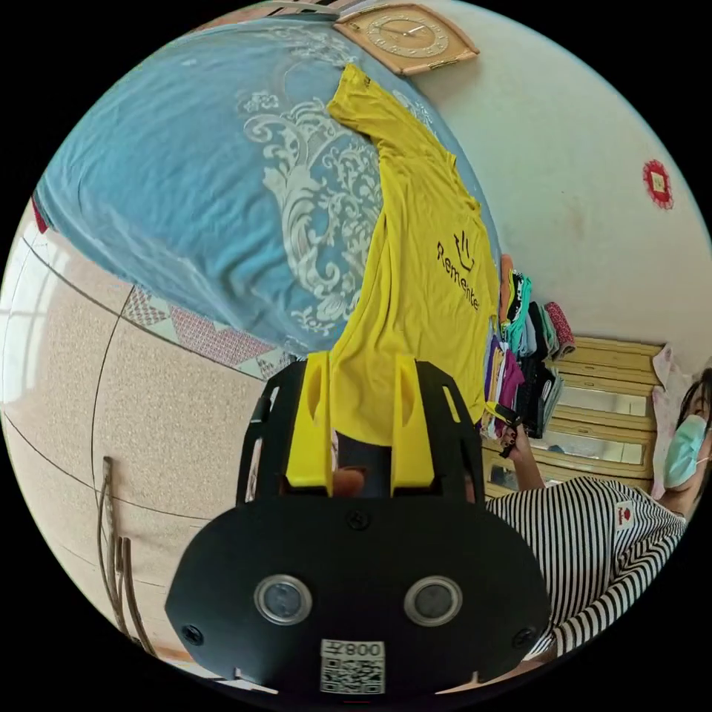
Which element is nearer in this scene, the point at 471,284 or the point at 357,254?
the point at 357,254

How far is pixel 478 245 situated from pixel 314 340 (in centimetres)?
70.9

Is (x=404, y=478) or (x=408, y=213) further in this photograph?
(x=408, y=213)

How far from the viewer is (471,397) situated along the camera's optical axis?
24.73 inches

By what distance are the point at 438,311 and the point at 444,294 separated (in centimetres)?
5.1

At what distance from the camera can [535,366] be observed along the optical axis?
1.065 m

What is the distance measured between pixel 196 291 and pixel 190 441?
743mm

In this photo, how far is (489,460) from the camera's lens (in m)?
1.474

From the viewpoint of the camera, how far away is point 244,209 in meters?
0.160

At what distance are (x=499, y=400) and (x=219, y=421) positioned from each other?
119.4 cm

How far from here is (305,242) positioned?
8.41 inches

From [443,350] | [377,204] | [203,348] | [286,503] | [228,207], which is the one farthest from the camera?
[203,348]

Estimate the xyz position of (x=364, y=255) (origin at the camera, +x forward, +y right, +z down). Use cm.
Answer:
(27.6, 0.9, -15.2)

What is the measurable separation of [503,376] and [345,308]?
83.3 centimetres

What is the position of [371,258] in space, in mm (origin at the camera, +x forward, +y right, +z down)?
(275, 18, -147)

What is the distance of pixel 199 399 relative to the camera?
66.9 centimetres

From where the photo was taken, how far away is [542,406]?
942 mm

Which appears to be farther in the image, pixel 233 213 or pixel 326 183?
pixel 326 183

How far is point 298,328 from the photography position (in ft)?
1.039

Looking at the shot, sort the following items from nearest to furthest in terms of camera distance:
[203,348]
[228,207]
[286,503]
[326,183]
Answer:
[286,503] < [228,207] < [326,183] < [203,348]

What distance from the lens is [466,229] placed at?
1.760 feet

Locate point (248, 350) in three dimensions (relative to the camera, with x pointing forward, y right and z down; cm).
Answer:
(78.3, -44.4, -4.9)

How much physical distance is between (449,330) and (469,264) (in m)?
0.273
